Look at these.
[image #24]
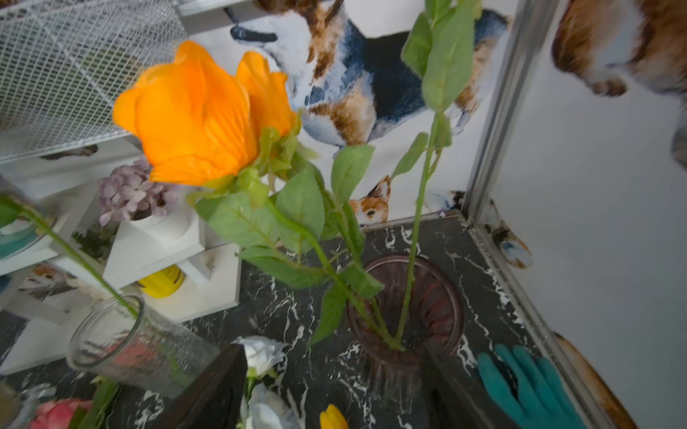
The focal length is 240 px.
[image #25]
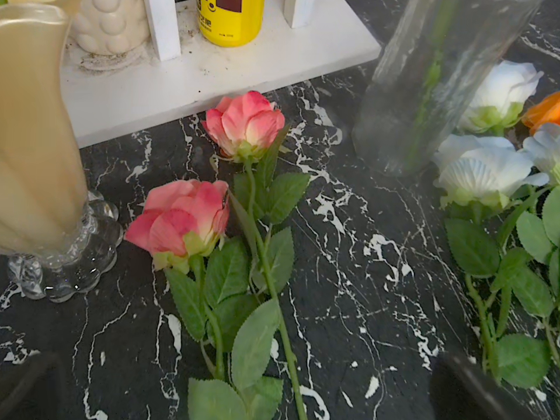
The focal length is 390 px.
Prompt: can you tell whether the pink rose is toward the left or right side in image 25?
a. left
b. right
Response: a.

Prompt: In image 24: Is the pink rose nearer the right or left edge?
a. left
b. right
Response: a.

